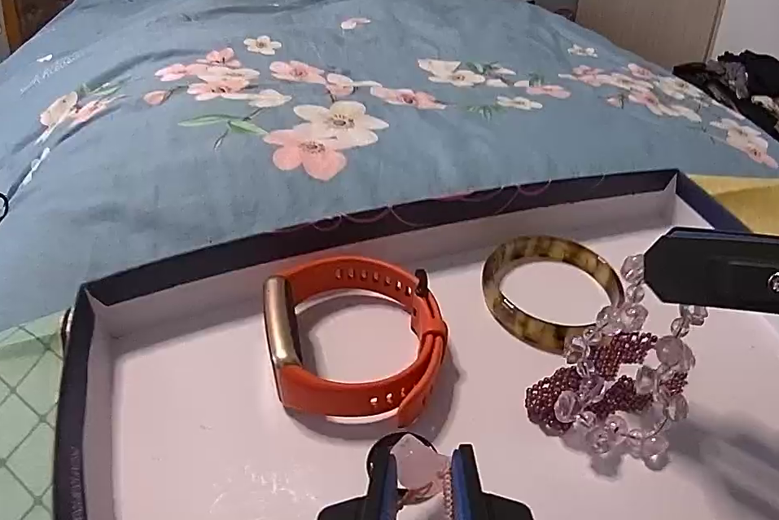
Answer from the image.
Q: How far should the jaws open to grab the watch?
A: 5.9 cm
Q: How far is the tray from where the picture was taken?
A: 14.5 cm
